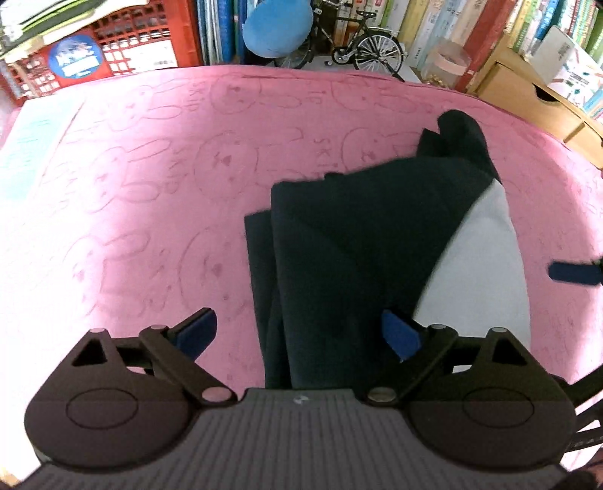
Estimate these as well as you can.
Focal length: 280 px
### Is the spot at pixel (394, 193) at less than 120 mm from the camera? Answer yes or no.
no

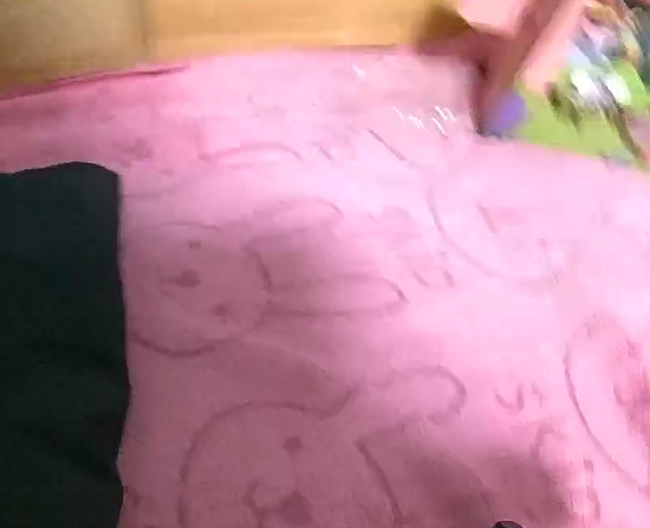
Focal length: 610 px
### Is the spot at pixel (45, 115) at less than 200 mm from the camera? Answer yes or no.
no

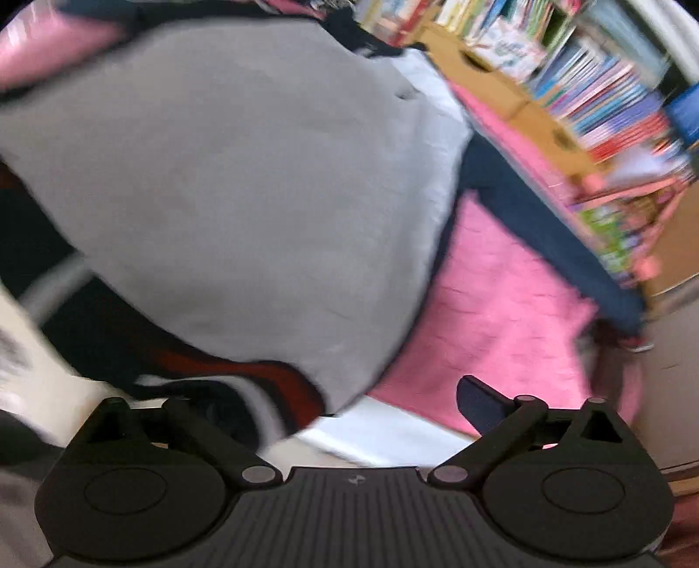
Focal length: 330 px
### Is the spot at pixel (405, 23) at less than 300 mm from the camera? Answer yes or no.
no

